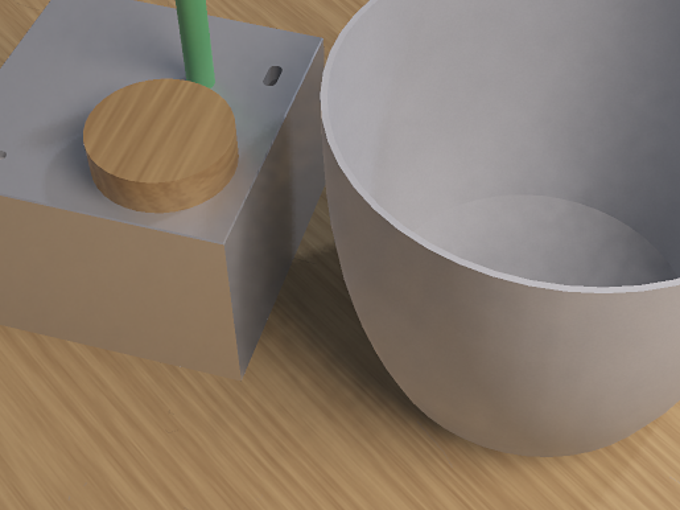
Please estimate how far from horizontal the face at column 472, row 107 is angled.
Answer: About 79°.
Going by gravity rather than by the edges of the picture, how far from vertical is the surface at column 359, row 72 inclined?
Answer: About 2°.
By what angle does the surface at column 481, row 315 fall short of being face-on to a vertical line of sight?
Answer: About 88°.
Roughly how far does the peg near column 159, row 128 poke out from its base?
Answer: About 1.4 cm.
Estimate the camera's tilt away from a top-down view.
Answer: About 40°.
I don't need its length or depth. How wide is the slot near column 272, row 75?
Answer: About 0.5 cm.
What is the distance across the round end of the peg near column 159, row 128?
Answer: About 4.9 cm.
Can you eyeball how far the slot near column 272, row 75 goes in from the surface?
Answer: About 0.7 cm.
